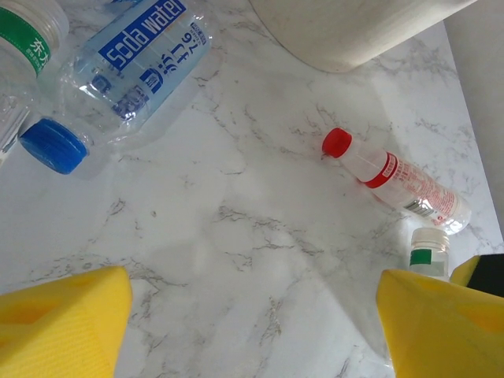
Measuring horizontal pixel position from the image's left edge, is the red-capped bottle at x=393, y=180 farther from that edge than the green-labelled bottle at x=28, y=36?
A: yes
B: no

A

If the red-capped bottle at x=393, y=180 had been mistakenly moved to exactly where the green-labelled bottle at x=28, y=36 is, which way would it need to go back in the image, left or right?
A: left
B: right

B

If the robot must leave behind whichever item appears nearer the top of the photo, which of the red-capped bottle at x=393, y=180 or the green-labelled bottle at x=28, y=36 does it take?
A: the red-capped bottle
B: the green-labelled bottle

A

